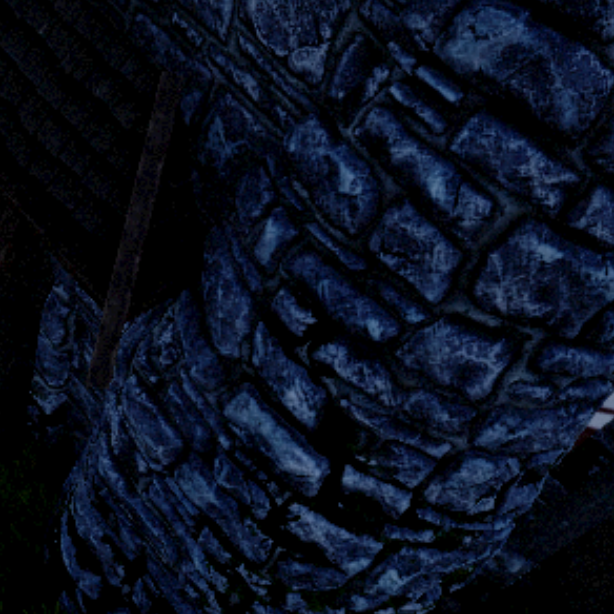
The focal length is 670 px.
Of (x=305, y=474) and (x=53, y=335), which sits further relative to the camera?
(x=53, y=335)

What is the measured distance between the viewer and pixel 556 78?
2939mm

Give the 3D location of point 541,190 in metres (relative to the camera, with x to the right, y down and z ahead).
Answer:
(1.18, -0.59, 3.24)

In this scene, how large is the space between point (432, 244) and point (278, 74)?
5.12 ft

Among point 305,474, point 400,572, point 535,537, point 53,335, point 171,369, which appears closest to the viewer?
point 305,474

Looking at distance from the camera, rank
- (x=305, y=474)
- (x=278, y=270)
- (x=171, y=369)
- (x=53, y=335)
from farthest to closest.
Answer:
(x=53, y=335)
(x=171, y=369)
(x=305, y=474)
(x=278, y=270)

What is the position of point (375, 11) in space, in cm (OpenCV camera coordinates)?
(38, -165, 354)

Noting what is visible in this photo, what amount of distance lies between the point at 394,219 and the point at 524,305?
0.87m

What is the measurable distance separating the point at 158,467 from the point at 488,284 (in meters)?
3.67

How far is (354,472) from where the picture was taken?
15.8 feet

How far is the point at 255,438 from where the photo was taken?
5042 millimetres

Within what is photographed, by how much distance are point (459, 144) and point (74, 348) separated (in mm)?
6062

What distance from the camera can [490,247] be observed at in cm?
357

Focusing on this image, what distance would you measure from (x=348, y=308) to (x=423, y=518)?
1756 millimetres

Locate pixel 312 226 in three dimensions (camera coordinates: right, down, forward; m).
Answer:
(0.04, -0.52, 4.21)

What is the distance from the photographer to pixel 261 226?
465 cm

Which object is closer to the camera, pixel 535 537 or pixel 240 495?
pixel 240 495

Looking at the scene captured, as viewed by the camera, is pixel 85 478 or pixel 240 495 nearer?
pixel 240 495

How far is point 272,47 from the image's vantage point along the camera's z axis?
416cm

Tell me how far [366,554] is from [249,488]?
0.98 meters

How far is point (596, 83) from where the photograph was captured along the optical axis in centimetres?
285

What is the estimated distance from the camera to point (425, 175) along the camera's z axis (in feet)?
11.7

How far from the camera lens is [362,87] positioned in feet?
12.5
